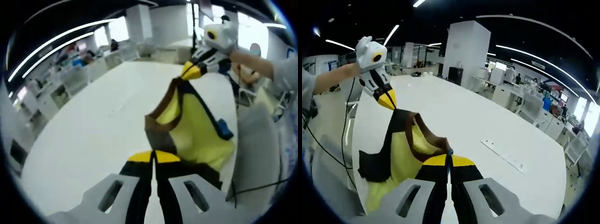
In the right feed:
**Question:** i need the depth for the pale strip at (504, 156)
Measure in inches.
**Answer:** 14.7 inches

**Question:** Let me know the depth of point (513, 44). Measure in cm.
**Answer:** 297.1 centimetres

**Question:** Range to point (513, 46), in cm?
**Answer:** 318.3 centimetres

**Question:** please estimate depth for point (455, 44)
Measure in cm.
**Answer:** 259.8 centimetres

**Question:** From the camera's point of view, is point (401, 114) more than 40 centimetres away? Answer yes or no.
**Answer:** no

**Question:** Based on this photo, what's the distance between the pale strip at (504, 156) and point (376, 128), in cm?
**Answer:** 64.1 centimetres

